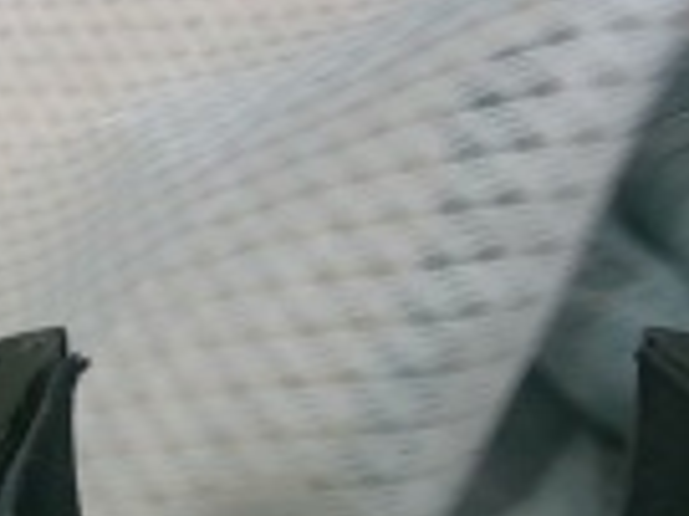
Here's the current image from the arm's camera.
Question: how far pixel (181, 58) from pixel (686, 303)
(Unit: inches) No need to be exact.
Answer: About 7 in.

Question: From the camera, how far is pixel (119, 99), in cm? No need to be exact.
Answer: The camera is 28 cm from pixel (119, 99).

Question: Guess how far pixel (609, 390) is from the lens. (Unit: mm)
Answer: The depth is 165 mm.

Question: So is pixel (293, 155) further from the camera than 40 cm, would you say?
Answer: no

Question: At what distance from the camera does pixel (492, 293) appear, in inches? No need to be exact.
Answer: 6 in, roughly.

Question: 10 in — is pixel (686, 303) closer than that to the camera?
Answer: yes

